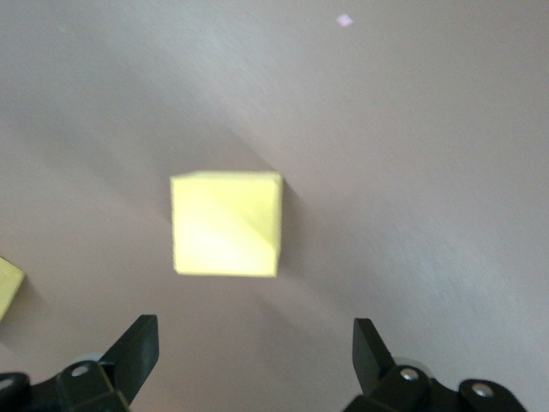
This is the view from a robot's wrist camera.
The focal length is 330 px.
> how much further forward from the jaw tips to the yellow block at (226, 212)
44 millimetres
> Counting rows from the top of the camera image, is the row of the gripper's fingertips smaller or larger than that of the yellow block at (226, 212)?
larger
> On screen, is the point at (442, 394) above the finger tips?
no
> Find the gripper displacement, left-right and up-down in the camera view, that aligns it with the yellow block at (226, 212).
left by 21 millimetres / up by 57 millimetres
